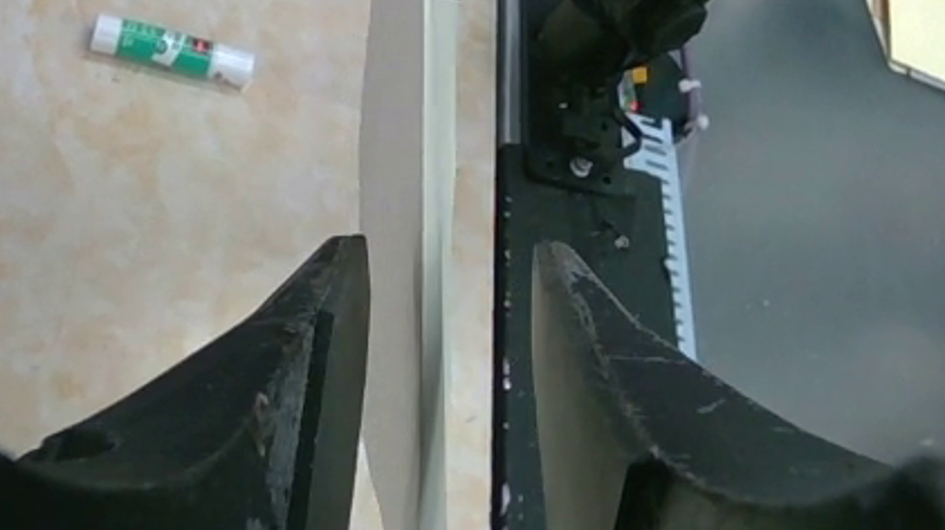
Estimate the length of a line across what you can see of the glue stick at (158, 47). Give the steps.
Real span ≈ 8.3 cm
Edge pixels: (93, 30), (253, 73)
Apparent span = √((253 - 93)² + (73 - 30)²) = 166 px
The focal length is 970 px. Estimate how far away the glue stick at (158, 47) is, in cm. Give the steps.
Distance from the camera = focal length × real span / apparent span = 970 × 8.3 / 166 = 48.5 cm
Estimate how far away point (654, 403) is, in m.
0.087
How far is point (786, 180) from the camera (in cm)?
69.1
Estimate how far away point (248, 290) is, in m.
0.475
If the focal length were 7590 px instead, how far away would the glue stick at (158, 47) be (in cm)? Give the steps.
Distance from the camera = focal length × real span / apparent span = 7590 × 8.3 / 166 = 379.5 cm
